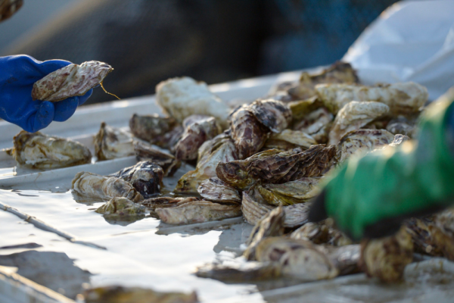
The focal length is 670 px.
> Give the depth of the oyster located at x=377, y=93 relative to the camera.
(A) 1560 millimetres
(B) 879 millimetres
B
> what is distance of the single oyster held in hand located at x=70, y=81 to the camera
(A) 452 millimetres
(B) 1298 millimetres
(C) 765 millimetres
(D) 266 millimetres
C
> Which of the spot at pixel x=356, y=206 and the spot at pixel x=178, y=218 is the camera farther from?
(A) the spot at pixel x=178, y=218
(B) the spot at pixel x=356, y=206
A
> the depth at the spot at pixel x=84, y=195?
(A) 2986 millimetres
(B) 774 millimetres
(C) 1520 millimetres
B
> distance from camera to the spot at pixel x=74, y=150?
(A) 876 millimetres
(B) 282 millimetres
(C) 497 millimetres
A
